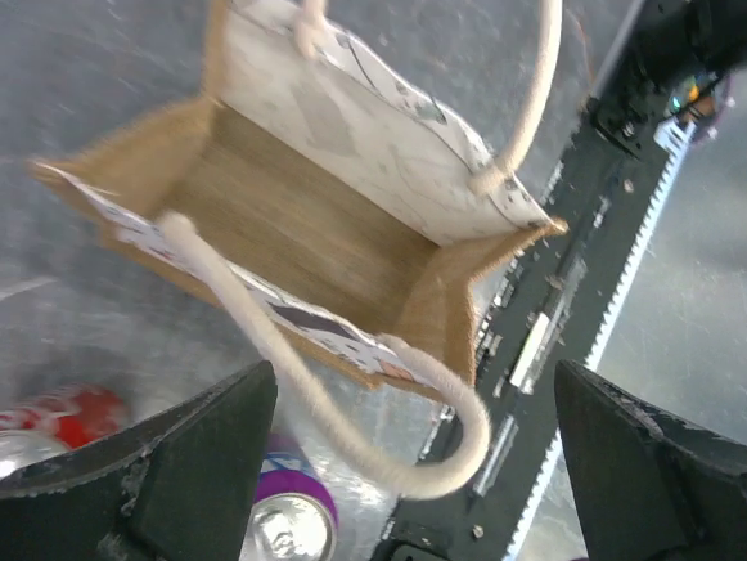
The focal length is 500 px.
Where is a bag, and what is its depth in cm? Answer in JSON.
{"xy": [322, 173], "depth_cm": 37.9}
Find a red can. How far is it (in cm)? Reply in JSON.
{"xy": [75, 414], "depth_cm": 24.8}
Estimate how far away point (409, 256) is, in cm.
40.4
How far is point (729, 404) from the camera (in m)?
0.548
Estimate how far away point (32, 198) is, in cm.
31.1
